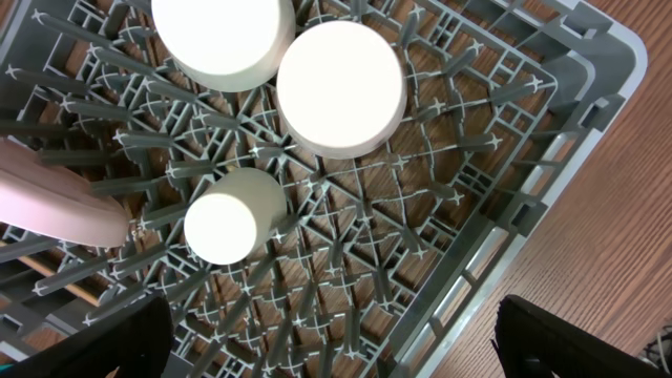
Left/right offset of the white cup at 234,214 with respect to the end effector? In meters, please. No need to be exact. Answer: Approximately 0.08 m left.
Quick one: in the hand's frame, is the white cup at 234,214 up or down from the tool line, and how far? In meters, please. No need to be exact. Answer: Move the gripper 0.05 m down.
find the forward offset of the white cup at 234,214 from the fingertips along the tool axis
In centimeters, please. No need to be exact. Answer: 15 cm ahead.
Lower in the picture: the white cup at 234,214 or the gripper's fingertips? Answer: The gripper's fingertips are lower in the picture.
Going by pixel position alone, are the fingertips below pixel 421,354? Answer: No.
